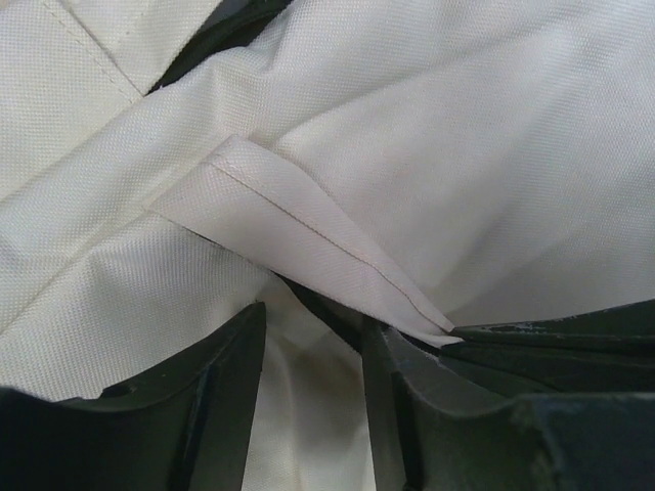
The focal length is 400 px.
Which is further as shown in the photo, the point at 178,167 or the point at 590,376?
the point at 178,167

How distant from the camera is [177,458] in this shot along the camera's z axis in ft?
0.209

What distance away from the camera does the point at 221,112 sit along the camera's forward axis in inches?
4.72

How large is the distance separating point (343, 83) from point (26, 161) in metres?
0.099

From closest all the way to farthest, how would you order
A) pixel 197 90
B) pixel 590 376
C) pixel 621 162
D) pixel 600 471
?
pixel 600 471 < pixel 590 376 < pixel 197 90 < pixel 621 162

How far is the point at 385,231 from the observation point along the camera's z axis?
0.451ft

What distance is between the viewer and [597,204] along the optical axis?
0.479 feet

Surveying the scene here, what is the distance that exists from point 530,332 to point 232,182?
0.323 feet

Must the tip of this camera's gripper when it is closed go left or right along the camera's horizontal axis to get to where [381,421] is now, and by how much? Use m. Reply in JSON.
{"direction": "right", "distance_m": 0.019}

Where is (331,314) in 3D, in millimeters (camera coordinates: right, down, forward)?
(-1, 23, 140)

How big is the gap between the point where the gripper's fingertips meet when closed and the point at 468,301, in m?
0.059

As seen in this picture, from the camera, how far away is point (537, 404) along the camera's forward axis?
34 mm

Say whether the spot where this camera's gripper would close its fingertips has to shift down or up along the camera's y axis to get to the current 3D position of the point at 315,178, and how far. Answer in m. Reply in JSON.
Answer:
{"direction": "up", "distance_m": 0.047}

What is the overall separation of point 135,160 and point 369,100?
0.240ft

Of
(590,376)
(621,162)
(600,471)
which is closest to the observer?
(600,471)

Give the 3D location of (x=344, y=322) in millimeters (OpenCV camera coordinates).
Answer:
(4, 26, 142)

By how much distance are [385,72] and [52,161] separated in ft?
0.350

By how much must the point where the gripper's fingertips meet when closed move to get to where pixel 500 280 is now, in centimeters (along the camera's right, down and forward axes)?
(7.2, -1.2, 0.3)

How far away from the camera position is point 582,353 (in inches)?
3.98

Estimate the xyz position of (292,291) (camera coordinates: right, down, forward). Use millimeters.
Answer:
(-14, 14, 137)

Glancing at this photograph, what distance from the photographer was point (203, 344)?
100 millimetres

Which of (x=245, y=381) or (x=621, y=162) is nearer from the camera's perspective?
(x=245, y=381)

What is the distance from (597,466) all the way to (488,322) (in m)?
0.132

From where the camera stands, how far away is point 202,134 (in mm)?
121

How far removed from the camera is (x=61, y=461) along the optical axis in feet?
0.135

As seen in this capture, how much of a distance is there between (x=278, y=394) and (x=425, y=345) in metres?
0.053

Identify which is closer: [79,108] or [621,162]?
[79,108]
